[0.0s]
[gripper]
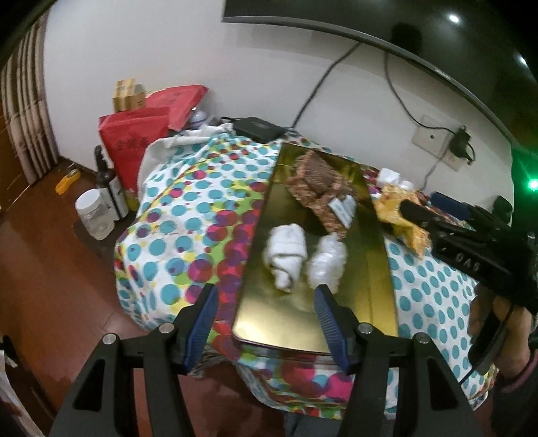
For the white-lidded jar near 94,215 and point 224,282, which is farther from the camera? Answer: the white-lidded jar near 94,215
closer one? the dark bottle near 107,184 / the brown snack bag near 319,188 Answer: the brown snack bag
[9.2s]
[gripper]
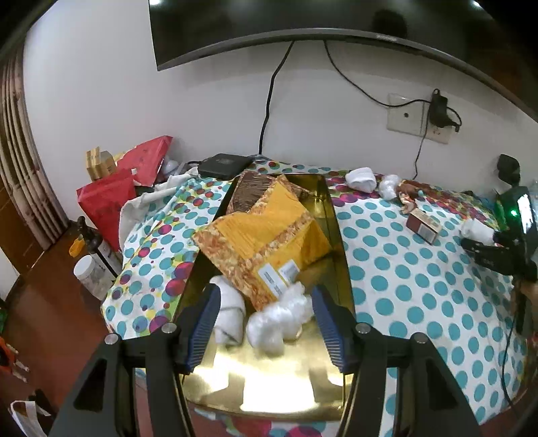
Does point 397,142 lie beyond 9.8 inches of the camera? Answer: yep
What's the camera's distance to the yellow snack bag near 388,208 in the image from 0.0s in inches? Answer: 12.0 inches
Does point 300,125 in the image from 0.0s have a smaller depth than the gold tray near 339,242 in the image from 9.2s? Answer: nope
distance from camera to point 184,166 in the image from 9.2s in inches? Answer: 22.3 inches
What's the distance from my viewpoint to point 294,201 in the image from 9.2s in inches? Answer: 9.0 inches
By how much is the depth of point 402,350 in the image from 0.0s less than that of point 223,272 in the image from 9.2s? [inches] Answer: 5.0 inches
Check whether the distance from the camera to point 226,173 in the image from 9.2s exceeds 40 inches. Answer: nope
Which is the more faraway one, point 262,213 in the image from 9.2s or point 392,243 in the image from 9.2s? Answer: point 392,243 in the image from 9.2s
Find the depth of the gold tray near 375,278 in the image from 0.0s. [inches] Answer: 8.8 inches
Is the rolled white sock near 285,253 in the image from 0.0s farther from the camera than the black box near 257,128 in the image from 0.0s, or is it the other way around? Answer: the black box
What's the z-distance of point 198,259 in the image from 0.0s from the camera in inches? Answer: 9.3 inches
